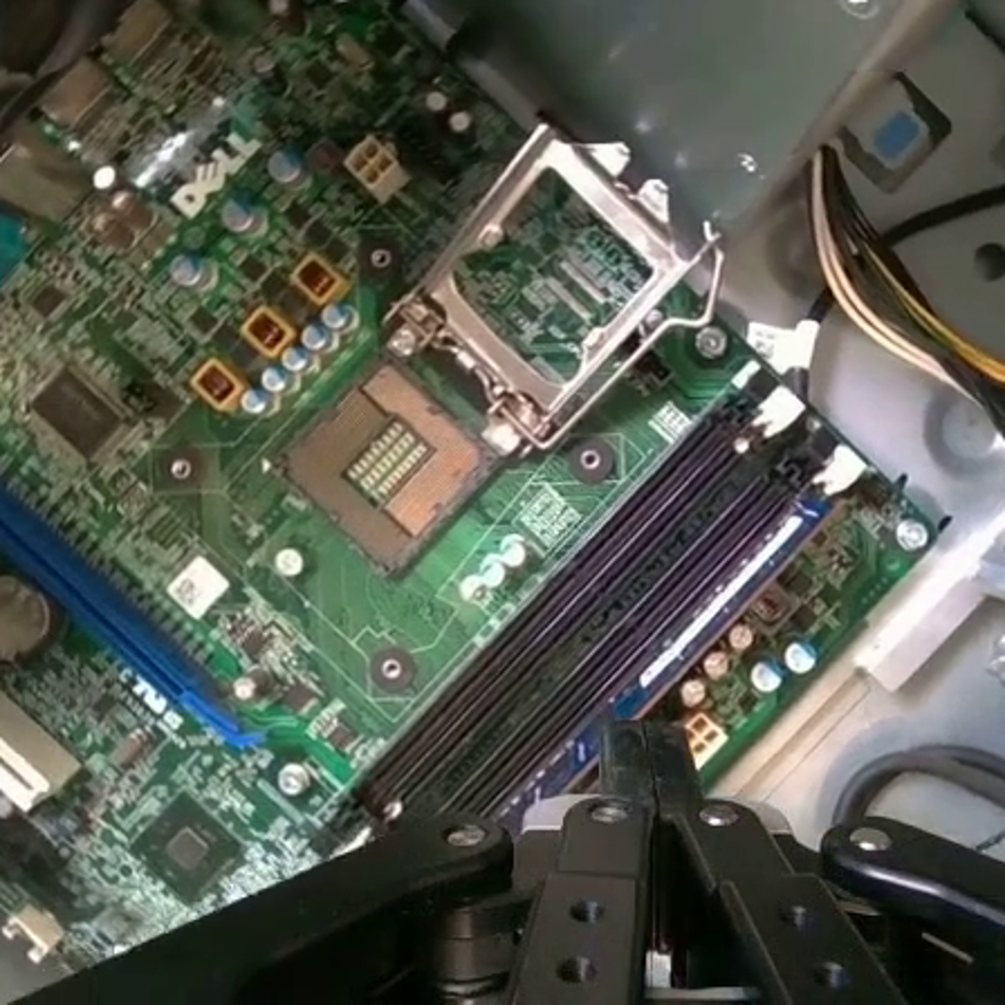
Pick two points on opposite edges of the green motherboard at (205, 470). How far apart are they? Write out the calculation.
Physical size ≈ 15.4 cm
Edges: (3, 289), (444, 684)
Size in the image = √((444 − 3)² + (684 − 289)²) = 592 px
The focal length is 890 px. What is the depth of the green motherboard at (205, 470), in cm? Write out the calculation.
Distance = focal length × physical size ÷ size in the image = 890 × 15.4 ÷ 592 = 23.2 cm
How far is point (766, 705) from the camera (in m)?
0.232
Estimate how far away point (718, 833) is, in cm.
11.1
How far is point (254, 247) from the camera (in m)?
0.227
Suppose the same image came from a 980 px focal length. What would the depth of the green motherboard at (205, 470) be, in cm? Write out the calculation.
Distance = focal length × physical size ÷ size in the image = 980 × 15.4 ÷ 592 = 25.5 cm
